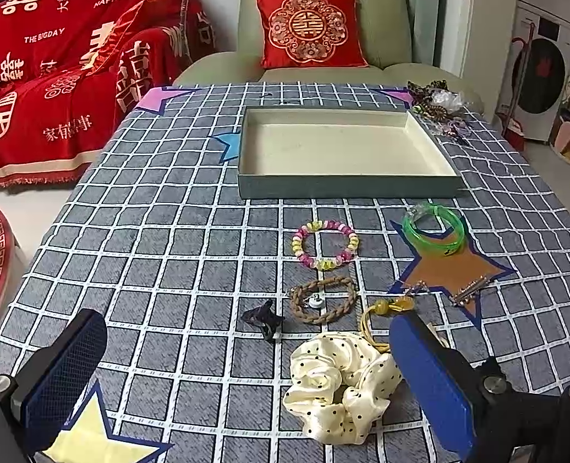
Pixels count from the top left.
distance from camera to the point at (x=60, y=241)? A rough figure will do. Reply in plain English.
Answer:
From the viewpoint of this photo, the point at (x=60, y=241) is 34cm away.
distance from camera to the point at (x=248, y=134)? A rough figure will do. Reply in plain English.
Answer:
From the viewpoint of this photo, the point at (x=248, y=134) is 52cm away.
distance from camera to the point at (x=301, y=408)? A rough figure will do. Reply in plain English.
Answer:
From the viewpoint of this photo, the point at (x=301, y=408) is 20cm away.
